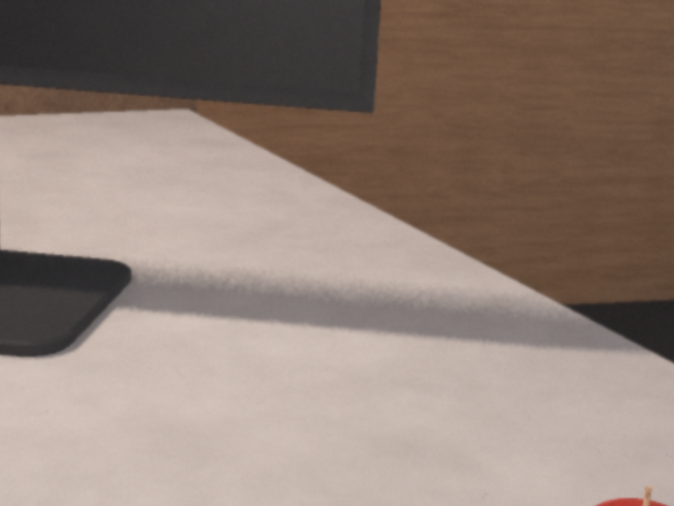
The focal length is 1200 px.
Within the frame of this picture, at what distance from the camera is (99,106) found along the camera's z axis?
4.723 feet

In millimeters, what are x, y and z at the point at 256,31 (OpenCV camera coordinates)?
(-48, -133, 720)

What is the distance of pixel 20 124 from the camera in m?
1.353

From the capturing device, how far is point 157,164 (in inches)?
47.28

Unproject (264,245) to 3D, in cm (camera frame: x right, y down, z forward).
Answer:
(-5.7, -0.6, 95.5)

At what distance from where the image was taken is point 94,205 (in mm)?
1044

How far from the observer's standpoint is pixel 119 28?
28.77 inches

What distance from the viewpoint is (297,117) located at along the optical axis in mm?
2900

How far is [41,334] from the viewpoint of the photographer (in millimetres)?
723

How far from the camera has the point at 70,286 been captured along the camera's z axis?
0.809 m
